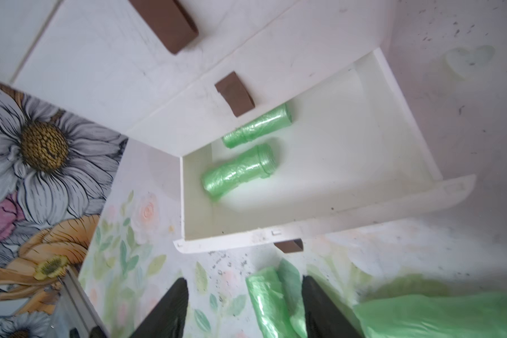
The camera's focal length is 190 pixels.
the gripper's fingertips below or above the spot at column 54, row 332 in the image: above
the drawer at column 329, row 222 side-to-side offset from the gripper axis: 68 mm to the right
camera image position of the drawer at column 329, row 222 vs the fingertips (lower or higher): higher
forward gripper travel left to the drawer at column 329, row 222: 58 mm
